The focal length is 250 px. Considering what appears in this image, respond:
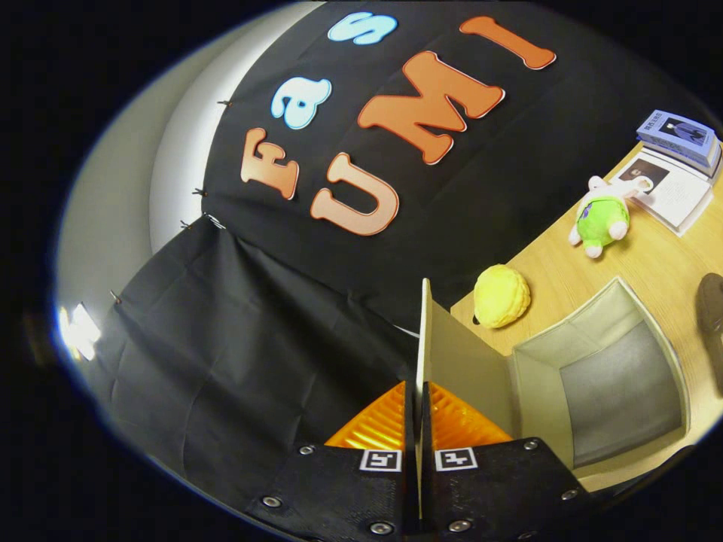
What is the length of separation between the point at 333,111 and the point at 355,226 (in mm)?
473

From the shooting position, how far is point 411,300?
102.3 cm

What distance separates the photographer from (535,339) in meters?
0.262

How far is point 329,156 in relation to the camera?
728mm

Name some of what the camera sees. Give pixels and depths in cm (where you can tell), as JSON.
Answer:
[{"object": "yellow plush ball", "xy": [501, 295], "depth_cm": 48.6}, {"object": "blue book", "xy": [679, 136]}, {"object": "open booklet", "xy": [672, 193]}, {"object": "wooden table", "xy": [566, 275], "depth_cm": 42.2}, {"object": "storage box lid", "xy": [465, 360]}]

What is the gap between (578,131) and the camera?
14.90 inches

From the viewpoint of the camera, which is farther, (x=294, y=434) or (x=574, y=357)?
(x=294, y=434)

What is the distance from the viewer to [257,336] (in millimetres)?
802

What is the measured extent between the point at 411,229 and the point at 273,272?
1.971 ft

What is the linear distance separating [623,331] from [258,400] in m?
0.950

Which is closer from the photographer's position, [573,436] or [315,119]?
[573,436]

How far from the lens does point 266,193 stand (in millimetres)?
898

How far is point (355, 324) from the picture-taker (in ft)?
3.155

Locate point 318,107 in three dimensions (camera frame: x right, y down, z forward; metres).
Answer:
(-0.175, -0.596, 0.618)

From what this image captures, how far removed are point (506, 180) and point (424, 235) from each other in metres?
0.346

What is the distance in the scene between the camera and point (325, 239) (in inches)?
37.37

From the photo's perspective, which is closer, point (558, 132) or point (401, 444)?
point (401, 444)

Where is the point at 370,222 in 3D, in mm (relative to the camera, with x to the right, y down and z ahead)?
(28, -193, 842)
